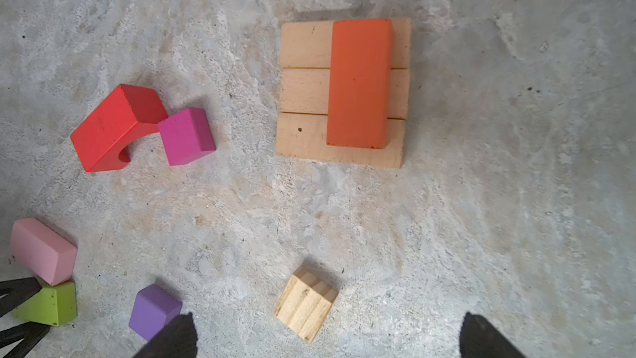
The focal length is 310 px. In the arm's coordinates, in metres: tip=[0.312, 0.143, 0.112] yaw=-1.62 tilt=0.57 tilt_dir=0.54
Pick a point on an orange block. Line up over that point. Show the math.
Orange block: at (362, 38)
Spot straight below the gripper: (379, 243)
Error right in the image ≈ -0.002 m
Error up in the image ≈ 0.105 m
Image right, in the arm's axes = (cos(yaw), sin(yaw)) = (cos(-1.62), sin(-1.62)) = (-0.049, -0.999)
Image up, in the arm's axes = (-sin(yaw), cos(yaw)) = (0.999, -0.049)
Move = error right × image right + error up × image up = -0.002 × (-0.049, -0.999) + 0.105 × (0.999, -0.049) = (0.105, -0.003) m
New position = tip + move = (0.312, 0.143) + (0.105, -0.003) = (0.417, 0.140) m
Length of the move = √(0.105² + (-0.003)²) = 0.105 m
Lined up before the move (within 0.02 m)? 0.105 ≥ 0.02, so no
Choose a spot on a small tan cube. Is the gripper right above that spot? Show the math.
Small tan cube: at (309, 296)
Spot straight below the gripper: (379, 243)
Error right in the image ≈ -0.039 m
Error up in the image ≈ -0.029 m
Image right, in the arm's axes = (cos(yaw), sin(yaw)) = (cos(-1.62), sin(-1.62)) = (-0.049, -0.999)
Image up, in the arm's axes = (-sin(yaw), cos(yaw)) = (0.999, -0.049)
Move = error right × image right + error up × image up = -0.039 × (-0.049, -0.999) + (-0.029) × (0.999, -0.049) = (-0.027, 0.040) m
New position = tip + move = (0.312, 0.143) + (-0.027, 0.040) = (0.285, 0.183) m
Length of the move = √((-0.027)² + 0.040²) = 0.048 m
Lined up (within 0.02 m)? 0.048 ≥ 0.02, so no
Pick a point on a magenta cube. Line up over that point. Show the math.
Magenta cube: at (185, 134)
Spot straight below the gripper: (379, 243)
Error right in the image ≈ -0.126 m
Error up in the image ≈ 0.064 m
Image right, in the arm's axes = (cos(yaw), sin(yaw)) = (cos(-1.62), sin(-1.62)) = (-0.049, -0.999)
Image up, in the arm's axes = (-sin(yaw), cos(yaw)) = (0.999, -0.049)
Move = error right × image right + error up × image up = -0.126 × (-0.049, -0.999) + 0.064 × (0.999, -0.049) = (0.070, 0.123) m
New position = tip + move = (0.312, 0.143) + (0.070, 0.123) = (0.382, 0.266) m
Length of the move = √(0.070² + 0.123²) = 0.142 m
Lined up before the move (within 0.02 m)? 0.142 ≥ 0.02, so no
